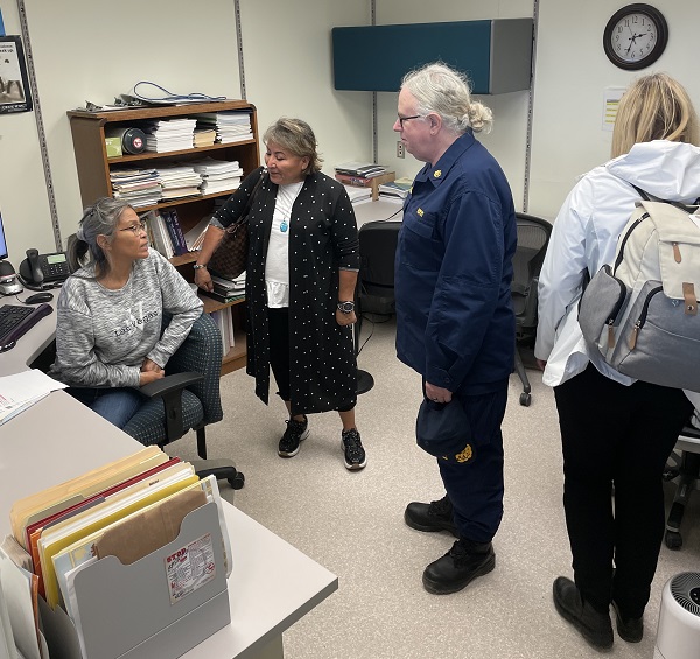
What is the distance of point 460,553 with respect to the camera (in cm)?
233

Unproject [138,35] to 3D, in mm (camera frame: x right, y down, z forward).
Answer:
(-1010, -1402, 3439)

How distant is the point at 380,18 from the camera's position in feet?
14.7

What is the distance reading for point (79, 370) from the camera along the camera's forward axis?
2373 mm

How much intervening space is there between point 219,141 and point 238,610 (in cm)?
272

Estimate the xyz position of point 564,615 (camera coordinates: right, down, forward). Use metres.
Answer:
(0.65, 0.87, 2.19)

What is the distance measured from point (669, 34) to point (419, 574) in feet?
8.90

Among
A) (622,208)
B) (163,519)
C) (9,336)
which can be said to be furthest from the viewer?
(9,336)

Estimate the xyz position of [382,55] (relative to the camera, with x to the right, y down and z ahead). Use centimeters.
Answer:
(18, -157, 412)

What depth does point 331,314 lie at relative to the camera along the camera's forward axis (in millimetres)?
2824

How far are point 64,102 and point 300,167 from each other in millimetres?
1325

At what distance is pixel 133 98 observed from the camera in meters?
3.33

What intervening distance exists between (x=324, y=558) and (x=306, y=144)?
57.7 inches

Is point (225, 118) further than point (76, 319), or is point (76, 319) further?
point (225, 118)

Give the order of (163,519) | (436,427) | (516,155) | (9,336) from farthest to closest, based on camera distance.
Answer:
1. (516,155)
2. (9,336)
3. (436,427)
4. (163,519)

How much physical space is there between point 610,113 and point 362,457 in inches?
85.3

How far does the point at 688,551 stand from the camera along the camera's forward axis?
97.5 inches

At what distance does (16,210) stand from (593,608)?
9.21 ft

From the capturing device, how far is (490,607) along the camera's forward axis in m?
2.25

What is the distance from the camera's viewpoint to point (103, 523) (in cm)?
106

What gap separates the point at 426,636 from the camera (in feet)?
7.02

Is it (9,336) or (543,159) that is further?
(543,159)
